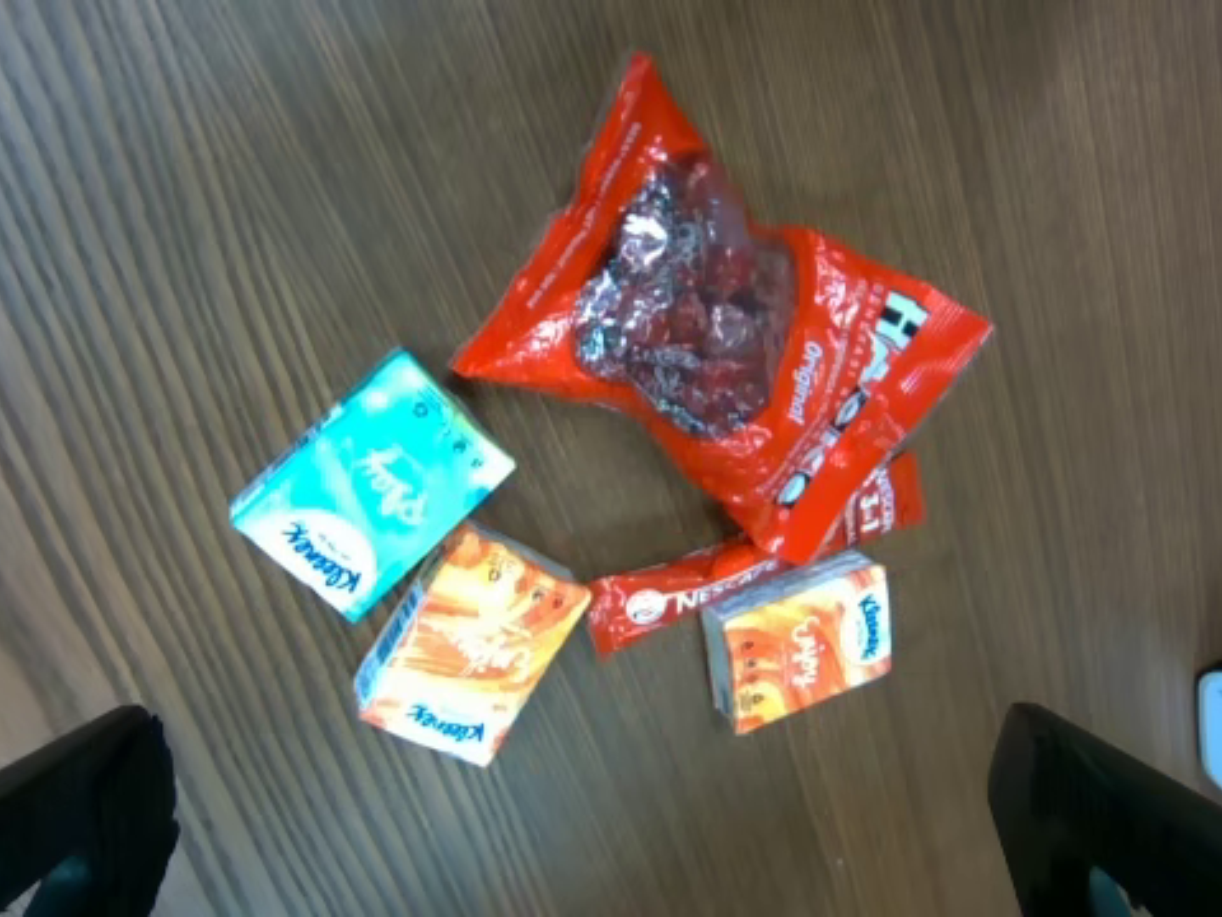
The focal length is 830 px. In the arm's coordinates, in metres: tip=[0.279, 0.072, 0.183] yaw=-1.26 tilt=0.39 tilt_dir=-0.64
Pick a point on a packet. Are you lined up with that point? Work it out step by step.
Packet: at (390, 469)
Going straight down, the gripper lands at: (400, 447)
Gap right in the image ~ -0.004 m
Gap up in the image ~ -0.007 m
Image right, in the arm's axes = (cos(yaw), sin(yaw)) = (cos(-1.26), sin(-1.26)) = (0.306, -0.952)
Image up, in the arm's axes = (-sin(yaw), cos(yaw)) = (0.952, 0.306)
Move = gap right * image right + gap up * image up = -0.004 * (0.306, -0.952) + (-0.007) * (0.952, 0.306) = (-0.008, 0.002) m
New position = tip + move = (0.279, 0.072) + (-0.008, 0.002) = (0.271, 0.074) m
Distance to move = sqrt((-0.008)**2 + 0.002**2) = 0.008 m
Lined up (within 0.02 m)? 0.008 < 0.02, so yes
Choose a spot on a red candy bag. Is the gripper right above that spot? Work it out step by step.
Red candy bag: at (701, 319)
Going straight down, the gripper lands at: (400, 447)
Gap right in the image ~ 0.095 m
Gap up in the image ~ 0.038 m
Image right, in the arm's axes = (cos(yaw), sin(yaw)) = (cos(-1.26), sin(-1.26)) = (0.306, -0.952)
Image up, in the arm's axes = (-sin(yaw), cos(yaw)) = (0.952, 0.306)
Move = gap right * image right + gap up * image up = 0.095 * (0.306, -0.952) + 0.038 * (0.952, 0.306) = (0.065, -0.079) m
New position = tip + move = (0.279, 0.072) + (0.065, -0.079) = (0.344, -0.007) m
Distance to move = sqrt(0.065**2 + (-0.079)**2) = 0.102 m
Lined up (within 0.02 m)? 0.102 >= 0.02, so no
